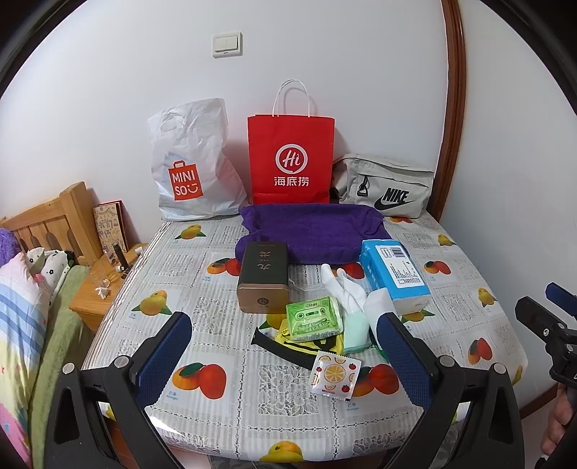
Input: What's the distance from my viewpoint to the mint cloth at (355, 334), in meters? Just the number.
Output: 0.280
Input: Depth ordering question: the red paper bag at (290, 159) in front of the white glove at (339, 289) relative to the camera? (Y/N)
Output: N
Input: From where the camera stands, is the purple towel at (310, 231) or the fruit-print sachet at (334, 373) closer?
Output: fruit-print sachet
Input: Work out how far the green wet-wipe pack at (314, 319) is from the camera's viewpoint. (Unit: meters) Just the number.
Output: 0.286
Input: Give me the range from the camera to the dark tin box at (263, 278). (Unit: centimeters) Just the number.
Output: 34.1
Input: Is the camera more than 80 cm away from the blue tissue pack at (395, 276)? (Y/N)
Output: N
